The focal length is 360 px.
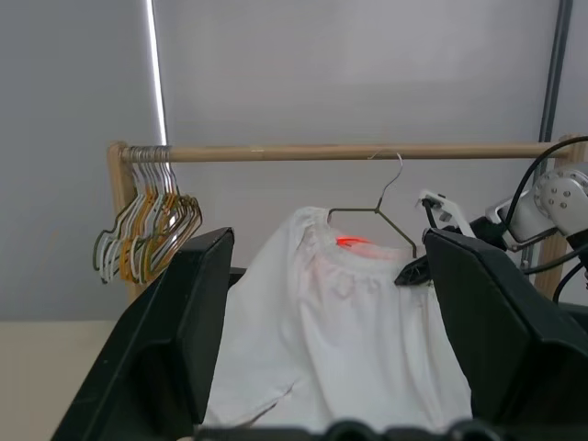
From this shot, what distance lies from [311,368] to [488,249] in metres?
0.434

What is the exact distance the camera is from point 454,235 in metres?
0.098

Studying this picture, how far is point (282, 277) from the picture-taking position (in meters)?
0.528

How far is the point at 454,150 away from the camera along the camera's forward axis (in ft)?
1.894

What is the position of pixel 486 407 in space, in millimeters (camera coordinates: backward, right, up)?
(-71, 39, -37)

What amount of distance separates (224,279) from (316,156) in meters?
0.568

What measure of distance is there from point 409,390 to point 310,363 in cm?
12.7

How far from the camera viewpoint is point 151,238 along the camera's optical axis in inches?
23.17

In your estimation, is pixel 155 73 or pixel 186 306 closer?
pixel 186 306

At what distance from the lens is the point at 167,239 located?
24.94 inches

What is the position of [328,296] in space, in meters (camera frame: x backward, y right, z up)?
(-0.519, 0.052, -0.106)

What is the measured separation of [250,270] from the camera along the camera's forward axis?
1.787 feet

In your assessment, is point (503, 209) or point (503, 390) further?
point (503, 209)

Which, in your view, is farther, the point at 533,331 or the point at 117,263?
the point at 117,263

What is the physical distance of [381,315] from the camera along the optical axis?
497mm

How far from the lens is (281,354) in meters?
0.491

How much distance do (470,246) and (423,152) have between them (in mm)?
547

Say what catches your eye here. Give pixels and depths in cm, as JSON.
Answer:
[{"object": "wooden rail", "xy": [340, 152], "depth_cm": 62.8}]
